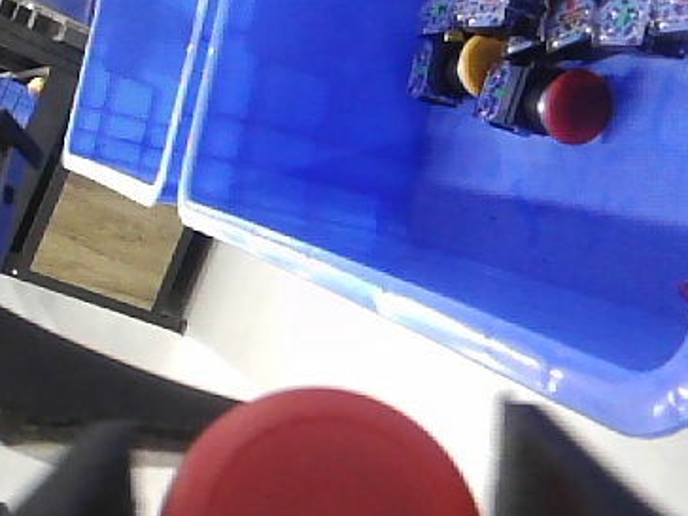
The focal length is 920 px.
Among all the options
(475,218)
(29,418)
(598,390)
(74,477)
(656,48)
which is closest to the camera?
(74,477)

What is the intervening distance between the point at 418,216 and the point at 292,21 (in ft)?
0.505

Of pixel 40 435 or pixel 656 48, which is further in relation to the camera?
pixel 656 48

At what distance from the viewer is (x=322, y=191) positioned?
61.3 cm

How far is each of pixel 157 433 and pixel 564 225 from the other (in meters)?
0.392

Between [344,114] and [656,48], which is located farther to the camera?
[344,114]

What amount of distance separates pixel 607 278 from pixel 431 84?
196 millimetres

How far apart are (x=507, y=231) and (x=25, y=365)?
428mm

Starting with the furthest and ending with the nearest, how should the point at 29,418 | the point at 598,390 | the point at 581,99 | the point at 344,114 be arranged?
the point at 344,114
the point at 581,99
the point at 598,390
the point at 29,418

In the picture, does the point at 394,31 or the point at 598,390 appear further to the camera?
the point at 394,31

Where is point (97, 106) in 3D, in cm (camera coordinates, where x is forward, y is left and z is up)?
(102.3, 27.6, 16.9)

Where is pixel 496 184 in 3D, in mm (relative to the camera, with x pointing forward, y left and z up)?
(556, -91, 44)

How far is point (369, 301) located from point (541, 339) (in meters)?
0.101

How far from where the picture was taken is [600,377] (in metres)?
0.236

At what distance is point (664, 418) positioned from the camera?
8.61 inches

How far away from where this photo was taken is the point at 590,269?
47.4 centimetres

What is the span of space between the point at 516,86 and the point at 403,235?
155mm

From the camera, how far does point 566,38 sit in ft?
1.595

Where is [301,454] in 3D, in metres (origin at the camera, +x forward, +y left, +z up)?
(0.096, 0.004, -0.020)

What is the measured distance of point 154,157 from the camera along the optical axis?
104.3cm

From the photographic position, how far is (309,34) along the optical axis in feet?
1.952

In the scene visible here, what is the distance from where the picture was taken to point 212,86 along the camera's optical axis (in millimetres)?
572

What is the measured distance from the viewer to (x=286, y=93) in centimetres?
59.4
